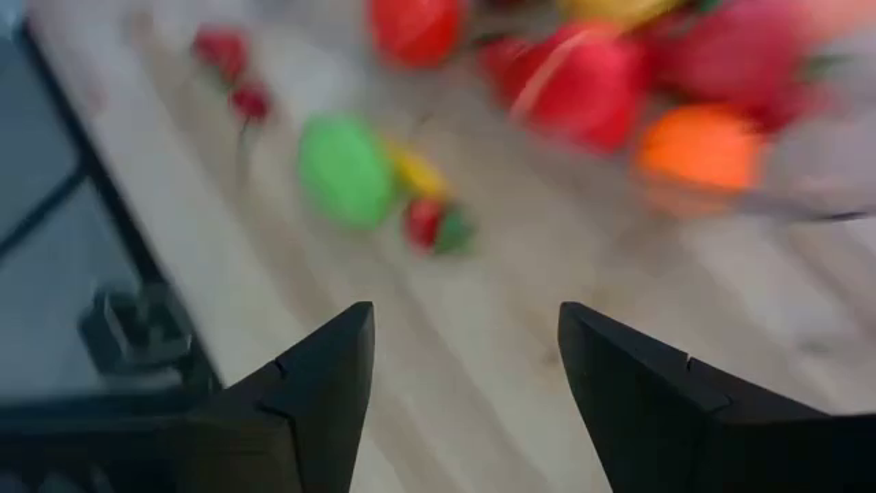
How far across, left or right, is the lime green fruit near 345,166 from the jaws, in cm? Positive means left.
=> 5.8
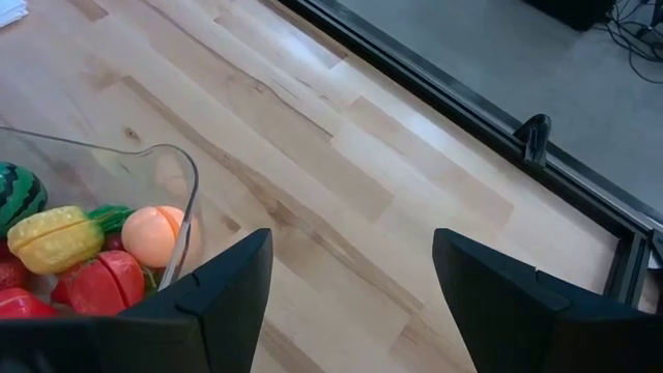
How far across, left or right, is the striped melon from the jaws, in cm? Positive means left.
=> 24.4
